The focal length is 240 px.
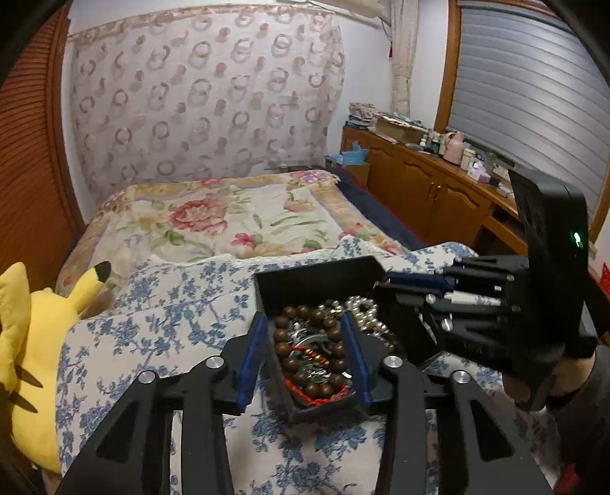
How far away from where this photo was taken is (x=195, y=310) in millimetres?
232

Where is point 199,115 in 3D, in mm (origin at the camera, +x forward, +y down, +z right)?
(1425, -1107, -812)

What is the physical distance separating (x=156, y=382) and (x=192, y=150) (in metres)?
1.963

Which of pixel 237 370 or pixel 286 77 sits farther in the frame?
pixel 286 77

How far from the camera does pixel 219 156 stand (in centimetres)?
172.1

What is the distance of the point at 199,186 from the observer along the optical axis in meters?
1.111

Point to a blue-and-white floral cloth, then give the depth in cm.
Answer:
(160, 324), 21.2 cm

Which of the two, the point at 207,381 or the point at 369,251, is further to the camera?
the point at 369,251

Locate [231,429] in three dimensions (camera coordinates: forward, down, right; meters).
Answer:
(0.147, 0.139, -0.059)

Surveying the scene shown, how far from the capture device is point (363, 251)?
693 mm

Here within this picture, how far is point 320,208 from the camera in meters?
1.042

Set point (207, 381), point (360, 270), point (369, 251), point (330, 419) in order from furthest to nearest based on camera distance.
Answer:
1. point (369, 251)
2. point (360, 270)
3. point (330, 419)
4. point (207, 381)

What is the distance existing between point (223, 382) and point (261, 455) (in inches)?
5.00

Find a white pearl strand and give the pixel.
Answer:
(362, 310)

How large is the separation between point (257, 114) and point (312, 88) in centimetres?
52.7

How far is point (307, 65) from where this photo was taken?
4.750ft

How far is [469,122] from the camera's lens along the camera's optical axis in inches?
48.82

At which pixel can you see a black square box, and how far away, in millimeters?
(317, 278), 233 millimeters

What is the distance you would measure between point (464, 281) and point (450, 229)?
135.0cm

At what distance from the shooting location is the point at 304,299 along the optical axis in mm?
241
